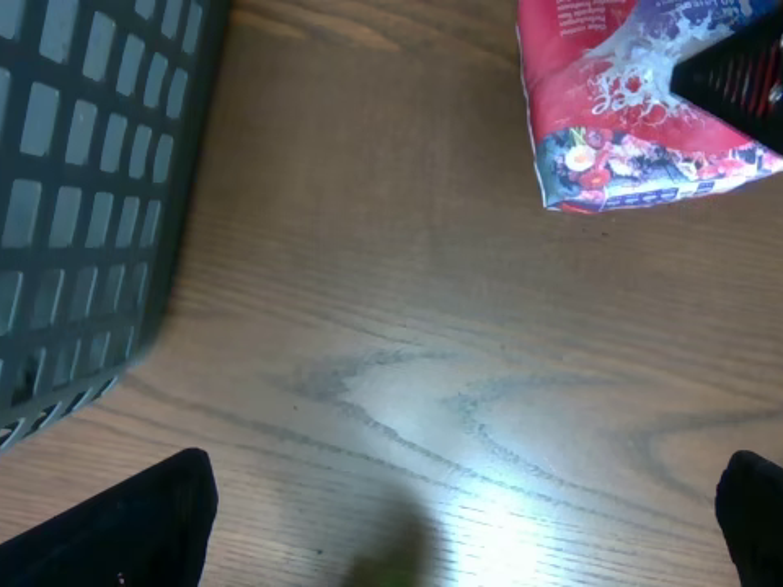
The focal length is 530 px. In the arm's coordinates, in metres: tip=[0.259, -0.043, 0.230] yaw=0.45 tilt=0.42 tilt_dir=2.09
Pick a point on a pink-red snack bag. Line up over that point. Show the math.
Pink-red snack bag: at (633, 152)
Going straight down, the gripper lands at: (472, 333)
Error right in the picture ~ 0.082 m
Error up in the picture ~ 0.101 m
Picture right, in the arm's axes = (cos(yaw), sin(yaw)) = (cos(0.45), sin(0.45)) = (0.900, 0.435)
Picture up, in the arm's axes = (-sin(yaw), cos(yaw)) = (-0.435, 0.900)
Move = error right * picture right + error up * picture up = 0.082 * (0.900, 0.435) + 0.101 * (-0.435, 0.900) = (0.030, 0.127) m
Goal = tip + move = (0.259, -0.043) + (0.030, 0.127) = (0.289, 0.084) m
Length of the move = sqrt(0.030**2 + 0.127**2) = 0.130 m
Lined up before moving (within 0.02 m)? 0.130 >= 0.02, so no
